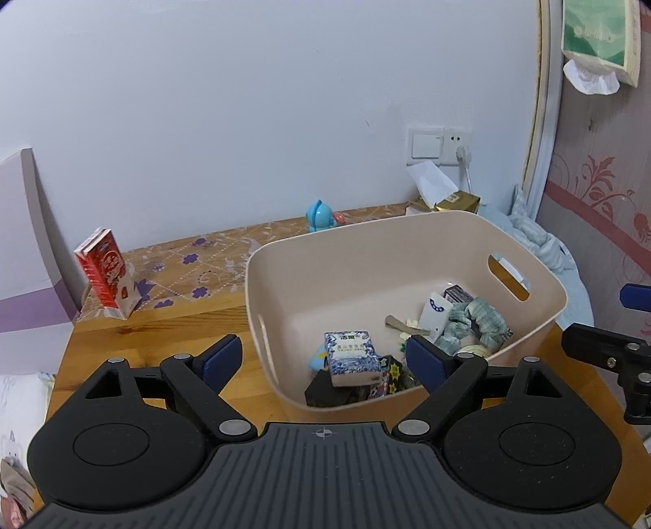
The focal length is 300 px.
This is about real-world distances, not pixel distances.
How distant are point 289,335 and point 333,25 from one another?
51.3 cm

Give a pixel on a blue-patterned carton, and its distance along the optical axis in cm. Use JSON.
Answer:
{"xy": [352, 358], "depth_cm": 27.1}

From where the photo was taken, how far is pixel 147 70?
0.373m

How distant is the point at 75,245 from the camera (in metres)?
0.511

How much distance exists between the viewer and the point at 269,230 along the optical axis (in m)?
0.575

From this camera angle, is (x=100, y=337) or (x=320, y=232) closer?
(x=320, y=232)

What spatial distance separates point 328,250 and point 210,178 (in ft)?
1.062

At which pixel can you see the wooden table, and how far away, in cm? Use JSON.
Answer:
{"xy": [155, 342], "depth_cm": 35.6}

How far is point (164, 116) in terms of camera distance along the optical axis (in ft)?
1.423

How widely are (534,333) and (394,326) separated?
0.181 meters

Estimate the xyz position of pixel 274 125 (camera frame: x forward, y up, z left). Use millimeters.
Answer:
(501, 254, 91)

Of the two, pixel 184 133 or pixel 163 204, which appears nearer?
pixel 184 133

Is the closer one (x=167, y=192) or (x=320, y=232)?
(x=320, y=232)

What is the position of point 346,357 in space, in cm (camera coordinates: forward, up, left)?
(27.2, -8.4, -2.0)

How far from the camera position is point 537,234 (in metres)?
0.573

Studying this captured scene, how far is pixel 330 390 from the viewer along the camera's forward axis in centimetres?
26.7

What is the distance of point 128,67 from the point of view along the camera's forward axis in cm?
35.7

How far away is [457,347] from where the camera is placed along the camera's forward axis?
0.307 m

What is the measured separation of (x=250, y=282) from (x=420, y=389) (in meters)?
0.175
